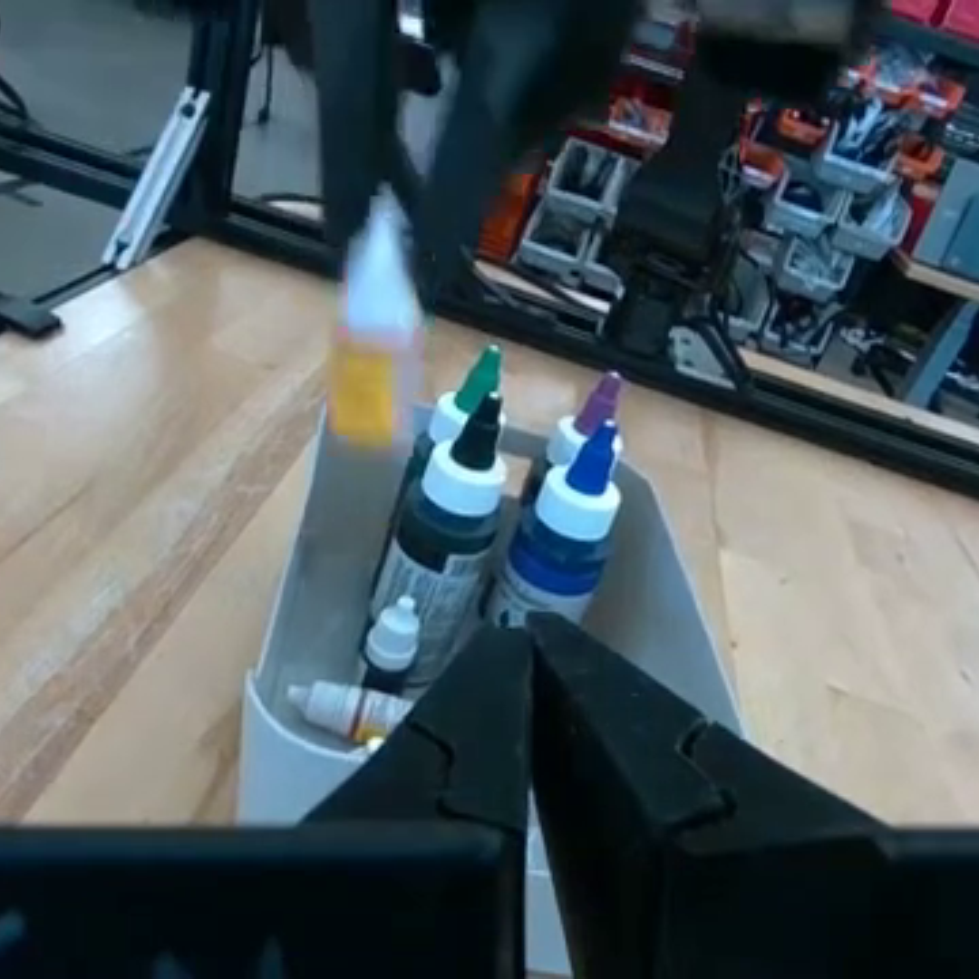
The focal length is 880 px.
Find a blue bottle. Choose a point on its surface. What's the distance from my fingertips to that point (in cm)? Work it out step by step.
Where the fingertips would meet: at (525, 645), depth ≈ 10.9 cm
Blue bottle: at (558, 553), depth ≈ 30.3 cm
Forward = object depth − fingertip depth = 30.3 − 10.9 = 19.4 cm
Right of the fingertips ≈ 3.0 cm
Down from the fingertips ≈ 0.1 cm
Total distance = √(forward² + right² + down²) = √(19.4² + 3.0² + 0.1²) = 19.6 cm
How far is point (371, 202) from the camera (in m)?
0.17
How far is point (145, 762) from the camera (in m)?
0.28
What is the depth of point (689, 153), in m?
0.60
